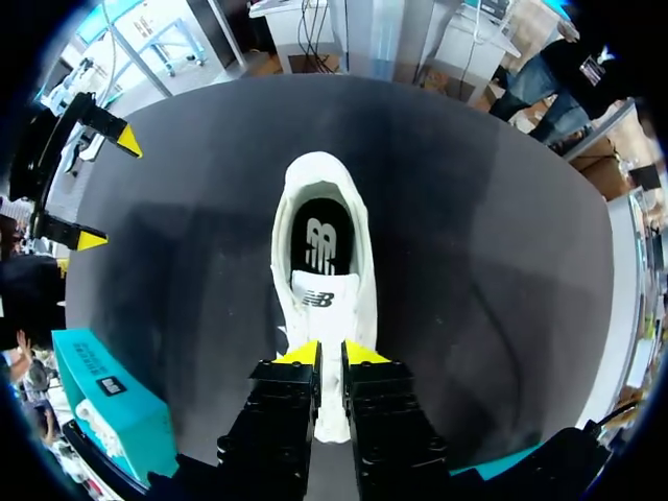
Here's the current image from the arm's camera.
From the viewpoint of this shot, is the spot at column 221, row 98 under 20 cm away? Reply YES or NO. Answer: NO
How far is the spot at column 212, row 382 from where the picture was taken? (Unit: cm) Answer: 24.4 cm
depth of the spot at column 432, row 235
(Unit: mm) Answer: 254 mm
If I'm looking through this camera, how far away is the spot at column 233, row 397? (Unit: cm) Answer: 23.9 cm
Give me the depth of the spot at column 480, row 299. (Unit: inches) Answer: 9.3 in
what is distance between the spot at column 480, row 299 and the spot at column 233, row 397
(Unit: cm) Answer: 36.0 cm
